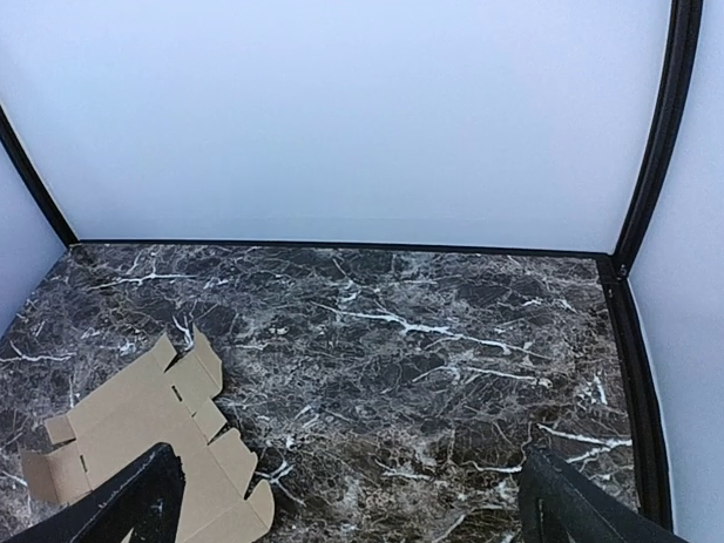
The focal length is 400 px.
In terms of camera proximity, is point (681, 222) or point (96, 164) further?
point (96, 164)

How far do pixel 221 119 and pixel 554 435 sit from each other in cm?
61.4

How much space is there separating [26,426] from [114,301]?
27.8 cm

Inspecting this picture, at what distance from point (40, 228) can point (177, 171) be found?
0.479 metres

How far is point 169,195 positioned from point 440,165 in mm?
486

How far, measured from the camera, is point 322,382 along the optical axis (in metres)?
0.474

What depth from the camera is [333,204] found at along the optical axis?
0.626 metres

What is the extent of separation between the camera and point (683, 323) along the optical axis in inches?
14.85

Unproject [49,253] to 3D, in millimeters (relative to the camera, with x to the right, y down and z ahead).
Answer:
(-771, -43, 786)

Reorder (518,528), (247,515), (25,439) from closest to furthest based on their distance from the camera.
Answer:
(518,528), (247,515), (25,439)

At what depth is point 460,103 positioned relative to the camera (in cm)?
47.4

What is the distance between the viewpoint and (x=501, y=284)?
0.545 m

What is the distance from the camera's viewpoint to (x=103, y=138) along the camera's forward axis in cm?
61.2

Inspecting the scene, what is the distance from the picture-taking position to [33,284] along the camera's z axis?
2.407ft

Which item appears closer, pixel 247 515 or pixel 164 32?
pixel 247 515

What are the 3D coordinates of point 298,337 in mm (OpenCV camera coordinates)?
(-84, 88, 528)

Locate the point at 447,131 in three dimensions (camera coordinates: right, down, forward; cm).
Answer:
(11.5, -18.5, 50.5)

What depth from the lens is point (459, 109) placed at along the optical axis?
48.0cm

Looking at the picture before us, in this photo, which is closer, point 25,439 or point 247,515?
point 247,515

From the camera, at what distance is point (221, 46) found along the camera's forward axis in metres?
0.471

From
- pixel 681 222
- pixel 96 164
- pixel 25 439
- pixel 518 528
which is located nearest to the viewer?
pixel 518 528

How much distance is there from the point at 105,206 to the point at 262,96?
0.481 m

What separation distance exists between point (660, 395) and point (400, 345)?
354 millimetres
